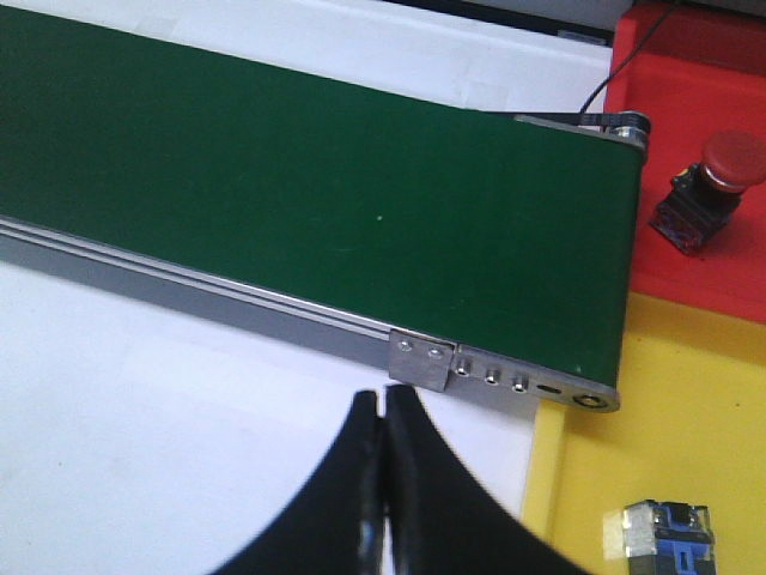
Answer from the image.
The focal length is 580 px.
Does the red tray at column 695, row 78 need to move down or up in the image so that it reaches the yellow tray at column 685, row 440?
A) down
B) up
A) down
Which way — left or right — should the gripper slide to line up with the red tray at column 695, row 78?
A) right
B) left
A) right
Which horizontal side of the robot's hand does the yellow tray at column 685, row 440 occupy in the photo?
A) right
B) left
A) right
